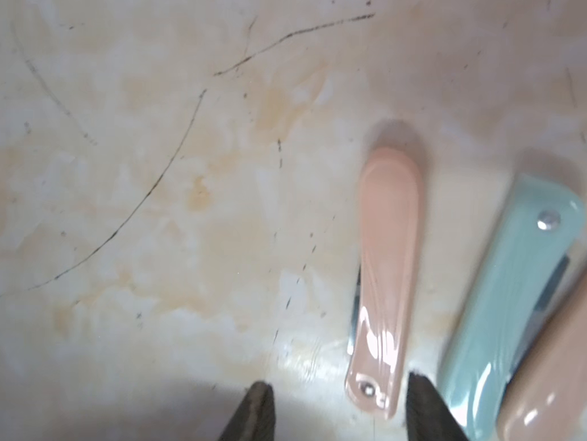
> Give me the range from the camera to the pink knife at x=386, y=268.
(a) 141 mm
(b) 78 mm
(a) 141 mm
> What depth does the camera see the spot at x=172, y=428 at?
(a) 83 mm
(b) 216 mm
(c) 134 mm
(d) 349 mm
(b) 216 mm
> I need to know: is the table at x=102, y=91 nearer the camera than the spot at x=122, y=437 is?
(a) Yes
(b) No
(a) Yes
> Order the spot at x=536, y=49 and the spot at x=8, y=168 by distance to the camera: which is closest?
(a) the spot at x=536, y=49
(b) the spot at x=8, y=168
(a) the spot at x=536, y=49
> How much depth separates the spot at x=415, y=299 from the spot at x=263, y=295?
(a) 14 mm
(b) 26 mm
(b) 26 mm
